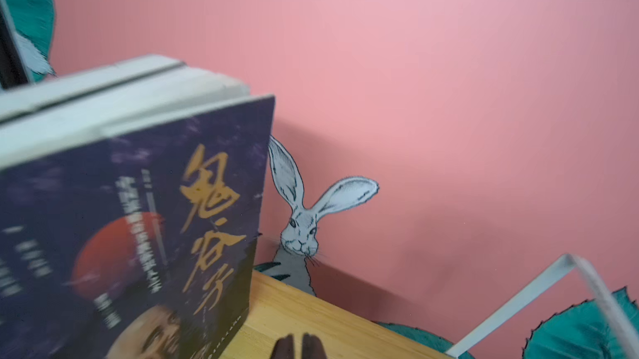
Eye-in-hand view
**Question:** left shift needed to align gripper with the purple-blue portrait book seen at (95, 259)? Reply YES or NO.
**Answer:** YES

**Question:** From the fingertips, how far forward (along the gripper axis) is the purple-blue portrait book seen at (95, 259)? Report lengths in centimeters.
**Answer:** 2.2 centimeters

